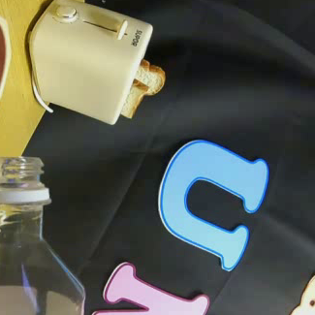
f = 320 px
<question>Need the farther of the point at x=219, y=246 and the cream toaster near x=88, y=59 from the camera.</question>
<answer>point at x=219, y=246</answer>
<question>Please report the distance between the lens and the point at x=169, y=4. Measure in centimetres.</question>
<answer>99.6</answer>
<question>Distance of the point at x=64, y=201 from the lens, in centimetres?</question>
<answer>69.7</answer>
